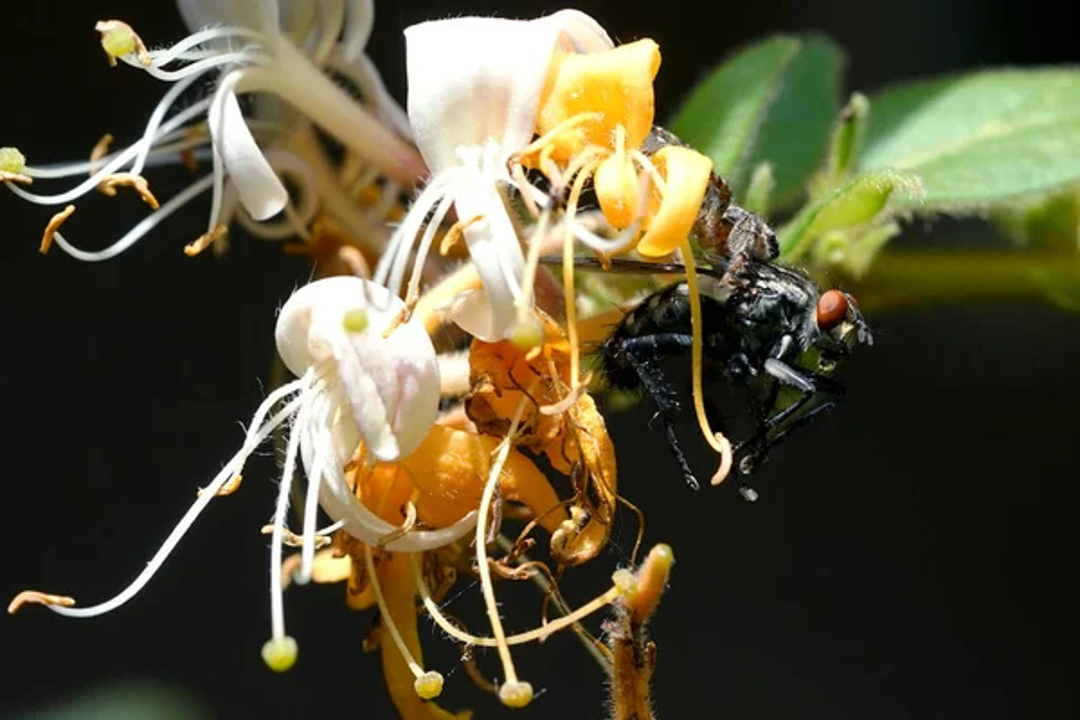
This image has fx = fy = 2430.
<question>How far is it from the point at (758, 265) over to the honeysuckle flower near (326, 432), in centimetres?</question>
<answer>around 1.9 cm</answer>
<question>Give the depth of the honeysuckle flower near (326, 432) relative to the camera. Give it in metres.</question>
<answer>around 0.096 m</answer>
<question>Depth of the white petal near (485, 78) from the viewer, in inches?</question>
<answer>around 3.7 in</answer>
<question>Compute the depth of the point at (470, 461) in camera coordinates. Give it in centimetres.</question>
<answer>around 9.7 cm</answer>
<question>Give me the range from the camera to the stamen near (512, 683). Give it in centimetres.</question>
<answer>around 9.3 cm</answer>
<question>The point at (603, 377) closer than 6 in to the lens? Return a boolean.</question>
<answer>true</answer>
